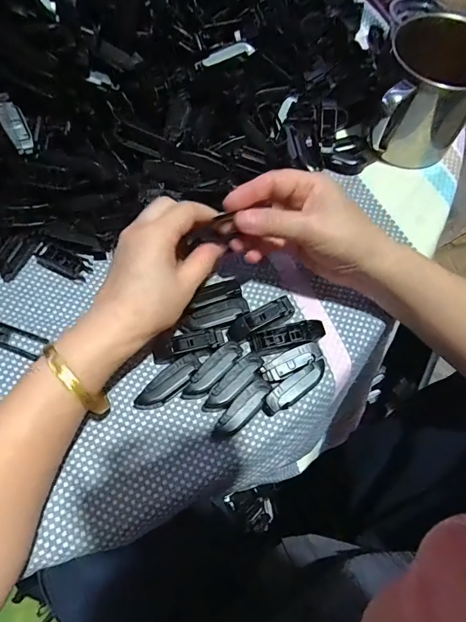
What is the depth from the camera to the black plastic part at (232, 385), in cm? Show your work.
Edge pixels: (259, 356), (207, 410)
Physical span across the view ≈ 5.6 cm
Span in pixels = sqrt((259 - 207)^2 + (410 - 356)^2) = 75 px
Focal length ≈ 400 px
Distance from the camera = focal length * physical span / span in pixels = 400 * 5.6 / 75 = 29.9 cm
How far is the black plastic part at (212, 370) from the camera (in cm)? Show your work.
Edge pixels: (237, 344), (184, 398)
Physical span across the view ≈ 5.8 cm
Span in pixels = sqrt((237 - 184)^2 + (398 - 344)^2) = 76 px
Distance from the camera = focal length * physical span / span in pixels = 400 * 5.8 / 76 = 30.5 cm
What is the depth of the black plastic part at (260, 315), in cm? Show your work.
Edge pixels: (227, 335), (292, 304)
Physical span across the view ≈ 5.7 cm
Span in pixels = sqrt((292 - 227)^2 + (335 - 304)^2) = 72 px
Distance from the camera = focal length * physical span / span in pixels = 400 * 5.7 / 72 = 31.7 cm
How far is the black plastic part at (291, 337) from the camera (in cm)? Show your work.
Edge pixels: (249, 346), (324, 327)
Physical span across the view ≈ 6.0 cm
Span in pixels = sqrt((324 - 249)^2 + (346 - 327)^2) = 77 px
Distance from the camera = focal length * physical span / span in pixels = 400 * 6.0 / 77 = 31.2 cm
